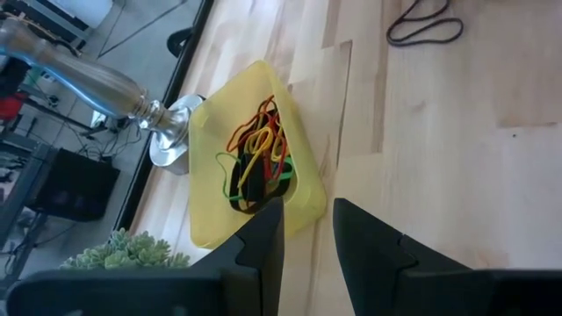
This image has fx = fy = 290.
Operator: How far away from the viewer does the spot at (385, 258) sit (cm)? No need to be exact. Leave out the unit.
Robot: 6
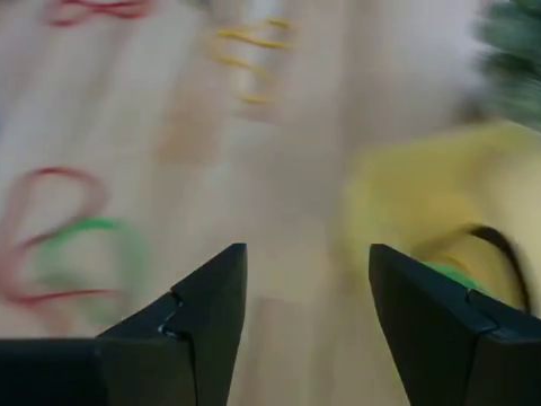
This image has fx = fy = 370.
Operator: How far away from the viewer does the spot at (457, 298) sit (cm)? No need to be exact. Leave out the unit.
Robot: 7
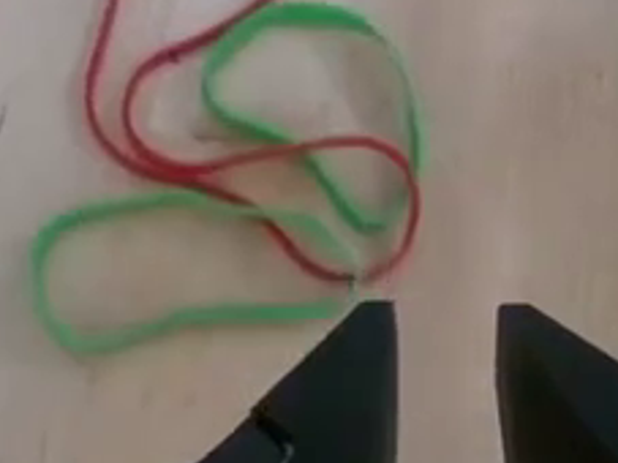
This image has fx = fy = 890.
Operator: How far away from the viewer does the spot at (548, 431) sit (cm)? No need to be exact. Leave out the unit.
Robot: 9
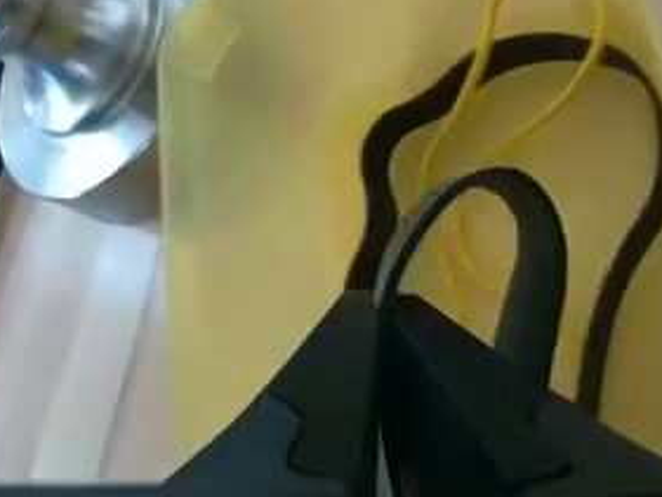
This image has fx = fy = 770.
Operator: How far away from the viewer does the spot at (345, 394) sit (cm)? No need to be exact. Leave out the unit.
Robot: 8
